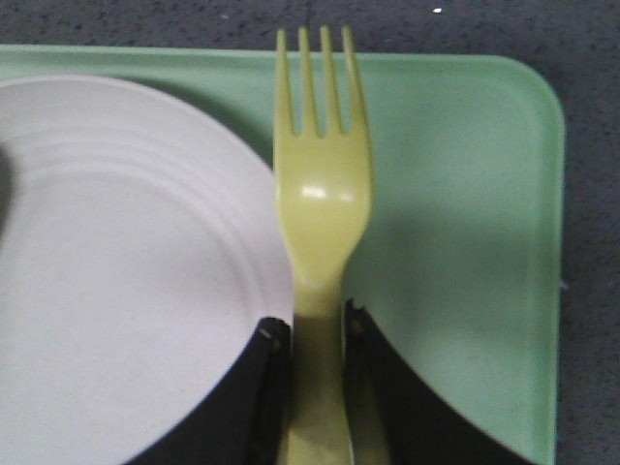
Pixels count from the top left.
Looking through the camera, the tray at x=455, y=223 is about 22.1 cm away.
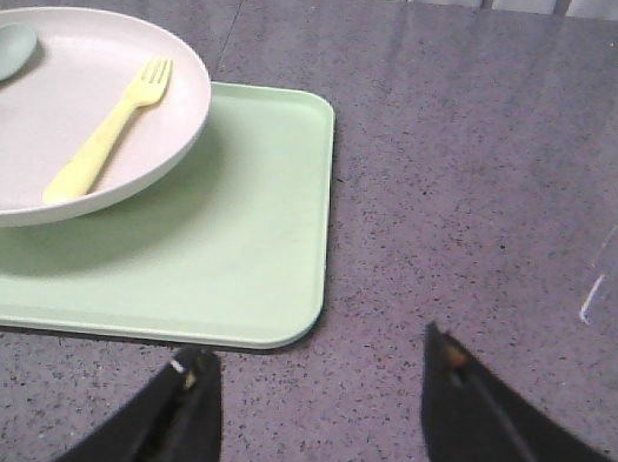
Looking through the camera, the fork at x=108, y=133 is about 42.4 cm away.
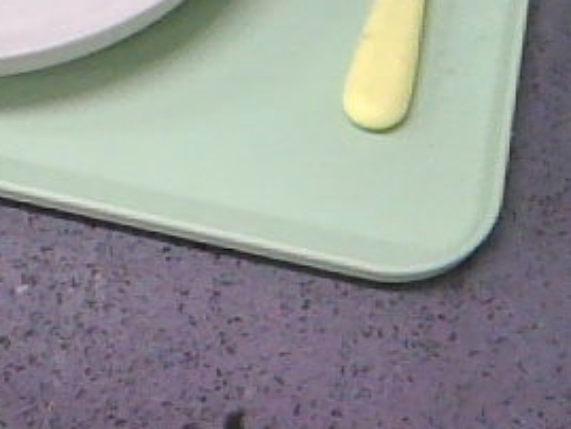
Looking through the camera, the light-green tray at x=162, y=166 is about 33.9 cm away.
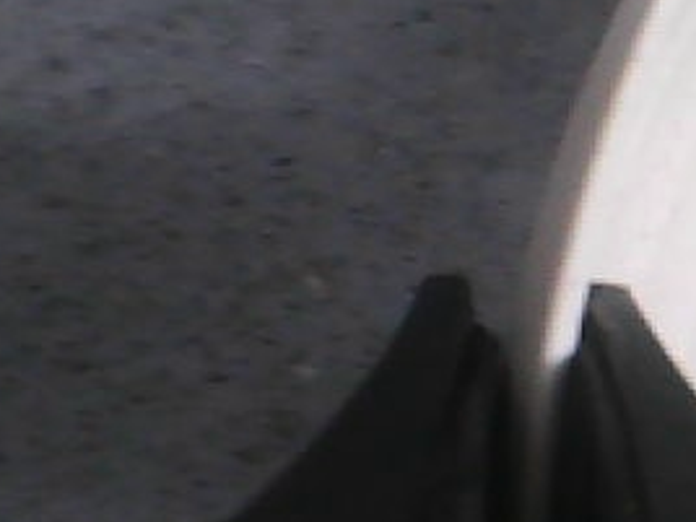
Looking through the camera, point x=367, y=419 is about 9.6 cm away.
